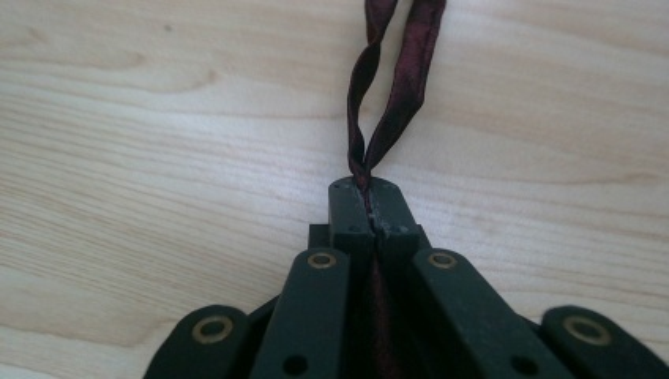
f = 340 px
Q1. Could you estimate how far the point at column 401, row 354 is from the camera? Report lengths in meters. Reply in plain English.
A1. The point at column 401, row 354 sits about 0.071 m away.

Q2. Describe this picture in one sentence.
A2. A black gripper holds a twisted, dark red ribbon between its jaws above a light wood-grain surface.

Q3. depth of the dark red ribbon seen at column 395, row 87
Report lengths in meters. Reply in plain English.
A3. It's roughly 0.118 m from the lens.

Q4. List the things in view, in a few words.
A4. black gripper, dark red ribbon, wood-grain surface

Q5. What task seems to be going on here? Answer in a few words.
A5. gripping a dark red ribbon

